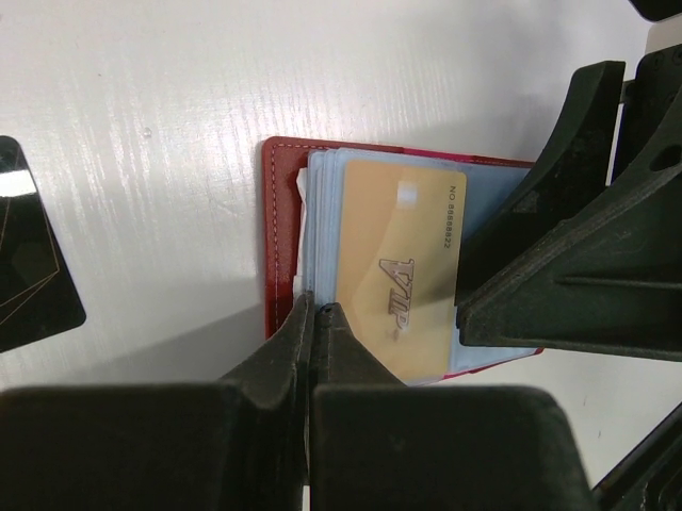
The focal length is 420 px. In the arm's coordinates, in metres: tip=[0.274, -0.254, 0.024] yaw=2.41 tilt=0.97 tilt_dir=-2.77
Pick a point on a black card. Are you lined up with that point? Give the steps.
Black card: at (41, 308)
Spot straight below the gripper: (312, 309)
Offset right in the image ≈ -0.084 m
Offset up in the image ≈ 0.008 m
Image right, in the arm's axes = (cos(yaw), sin(yaw)) = (cos(2.41), sin(2.41)) = (-0.744, 0.668)
Image up, in the arm's axes = (-sin(yaw), cos(yaw)) = (-0.668, -0.744)
Move = offset right × image right + offset up × image up = -0.084 × (-0.744, 0.668) + 0.008 × (-0.668, -0.744) = (0.057, -0.062) m
Target = tip + move = (0.274, -0.254) + (0.057, -0.062) = (0.331, -0.316) m
Distance to move = √(0.057² + (-0.062)²) = 0.084 m
Lined up (within 0.02 m)? 0.084 ≥ 0.02, so no
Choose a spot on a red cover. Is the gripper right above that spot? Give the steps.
Red cover: at (285, 154)
Spot straight below the gripper: (312, 309)
Offset right in the image ≈ -0.013 m
Offset up in the image ≈ 0.056 m
Image right, in the arm's axes = (cos(yaw), sin(yaw)) = (cos(2.41), sin(2.41)) = (-0.744, 0.668)
Image up, in the arm's axes = (-sin(yaw), cos(yaw)) = (-0.668, -0.744)
Move = offset right × image right + offset up × image up = -0.013 × (-0.744, 0.668) + 0.056 × (-0.668, -0.744) = (-0.028, -0.050) m
Target = tip + move = (0.274, -0.254) + (-0.028, -0.050) = (0.246, -0.304) m
Distance to move = √((-0.028)² + (-0.050)²) = 0.057 m
Lined up (within 0.02 m)? 0.057 ≥ 0.02, so no
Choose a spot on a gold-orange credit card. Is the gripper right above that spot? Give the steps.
Gold-orange credit card: at (403, 210)
Spot straight below the gripper: (312, 309)
Offset right in the image ≈ 0.028 m
Offset up in the image ≈ 0.037 m
Image right, in the arm's axes = (cos(yaw), sin(yaw)) = (cos(2.41), sin(2.41)) = (-0.744, 0.668)
Image up, in the arm's axes = (-sin(yaw), cos(yaw)) = (-0.668, -0.744)
Move = offset right × image right + offset up × image up = 0.028 × (-0.744, 0.668) + 0.037 × (-0.668, -0.744) = (-0.046, -0.009) m
Target = tip + move = (0.274, -0.254) + (-0.046, -0.009) = (0.228, -0.263) m
Distance to move = √((-0.046)² + (-0.009)²) = 0.047 m
Lined up (within 0.02 m)? 0.047 ≥ 0.02, so no
